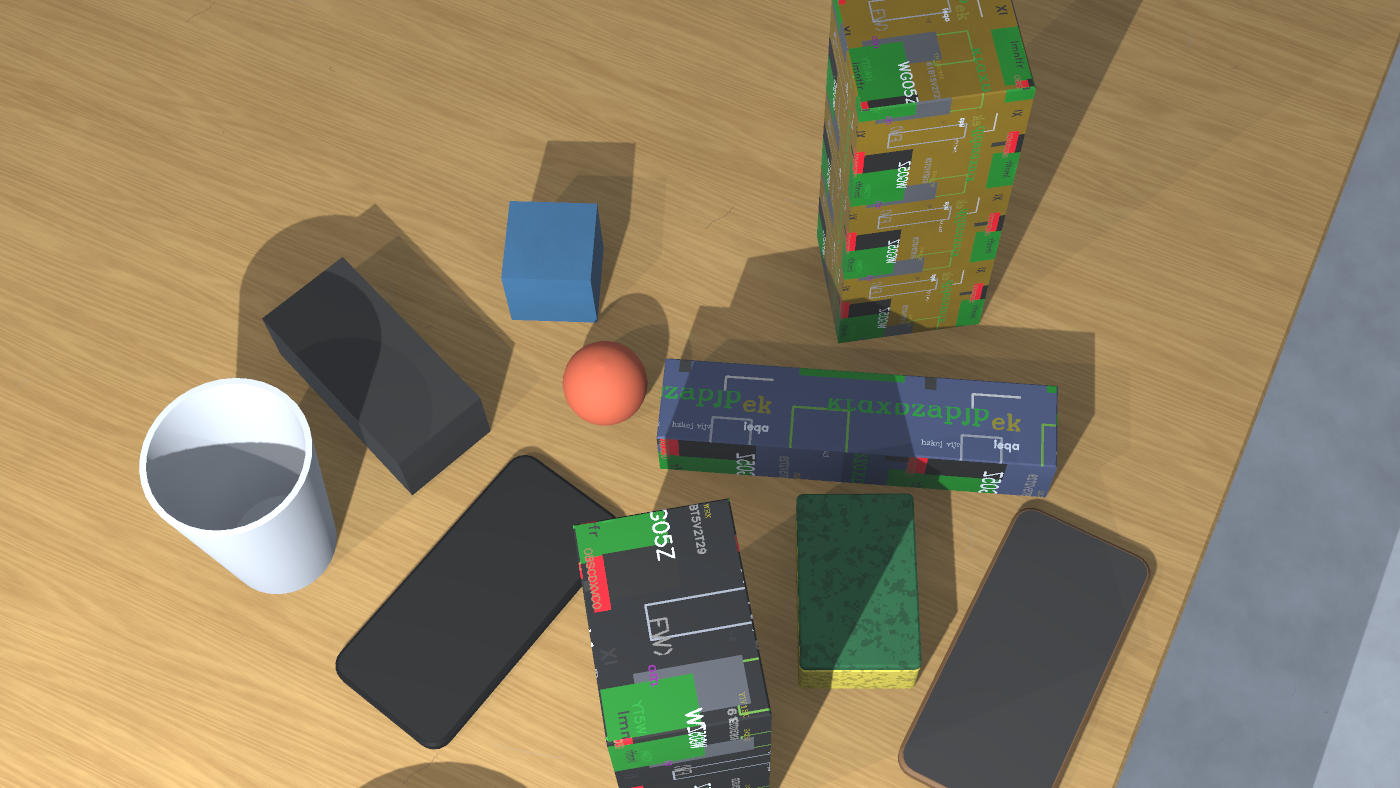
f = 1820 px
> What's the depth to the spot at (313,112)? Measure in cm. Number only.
102.2
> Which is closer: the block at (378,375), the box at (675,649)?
box
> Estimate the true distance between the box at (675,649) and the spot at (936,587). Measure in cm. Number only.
21.7
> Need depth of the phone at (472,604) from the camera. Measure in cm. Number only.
88.5
